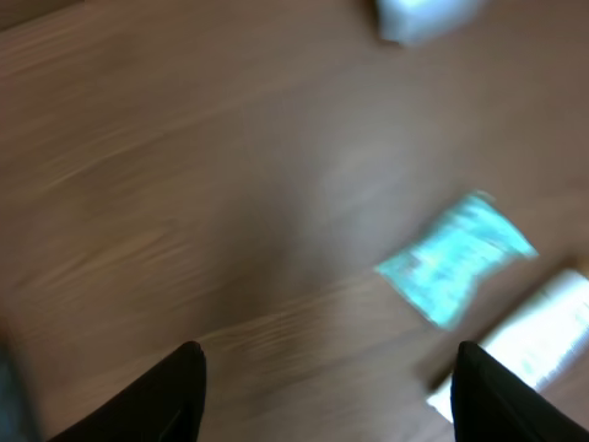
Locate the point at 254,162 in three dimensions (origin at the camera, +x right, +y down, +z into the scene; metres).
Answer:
(-0.041, -0.061, 0.423)

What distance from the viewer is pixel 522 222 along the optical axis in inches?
15.75

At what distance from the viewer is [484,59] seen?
0.409 metres

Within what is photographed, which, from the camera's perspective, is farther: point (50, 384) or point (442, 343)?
point (50, 384)

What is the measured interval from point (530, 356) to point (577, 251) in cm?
12.6

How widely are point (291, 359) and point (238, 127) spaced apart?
9.77 inches

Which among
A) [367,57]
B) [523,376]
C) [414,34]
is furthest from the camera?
[367,57]

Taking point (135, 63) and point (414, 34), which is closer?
point (414, 34)

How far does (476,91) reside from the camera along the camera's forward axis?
40.8 centimetres

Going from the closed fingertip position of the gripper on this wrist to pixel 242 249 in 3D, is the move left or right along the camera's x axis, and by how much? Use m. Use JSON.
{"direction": "left", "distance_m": 0.059}

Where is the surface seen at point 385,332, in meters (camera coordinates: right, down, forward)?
(0.095, 0.115, 0.407)

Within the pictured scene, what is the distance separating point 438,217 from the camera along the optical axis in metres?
0.407

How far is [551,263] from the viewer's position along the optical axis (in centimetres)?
39.6

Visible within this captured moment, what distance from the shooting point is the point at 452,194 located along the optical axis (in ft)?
1.333

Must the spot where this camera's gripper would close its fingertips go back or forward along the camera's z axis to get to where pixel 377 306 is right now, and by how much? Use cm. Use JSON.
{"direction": "forward", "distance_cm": 31.3}

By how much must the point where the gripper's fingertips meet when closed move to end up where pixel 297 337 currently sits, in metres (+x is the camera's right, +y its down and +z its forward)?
(-0.002, 0.086, 0.318)

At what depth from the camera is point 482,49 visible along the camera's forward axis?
1.343ft

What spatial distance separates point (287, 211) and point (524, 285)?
10.18 inches

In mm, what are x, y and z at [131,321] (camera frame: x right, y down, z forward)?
(-169, 104, 426)

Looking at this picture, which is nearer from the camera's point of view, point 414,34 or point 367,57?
point 414,34

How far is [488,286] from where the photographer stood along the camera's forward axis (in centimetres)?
40.0

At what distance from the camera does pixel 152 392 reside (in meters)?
0.071

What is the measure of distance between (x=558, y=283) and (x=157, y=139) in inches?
17.59

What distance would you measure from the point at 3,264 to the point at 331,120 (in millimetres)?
379

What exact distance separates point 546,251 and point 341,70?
0.287 meters

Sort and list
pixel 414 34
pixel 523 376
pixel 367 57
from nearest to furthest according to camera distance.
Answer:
pixel 523 376 → pixel 414 34 → pixel 367 57

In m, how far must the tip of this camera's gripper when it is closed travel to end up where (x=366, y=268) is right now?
0.323
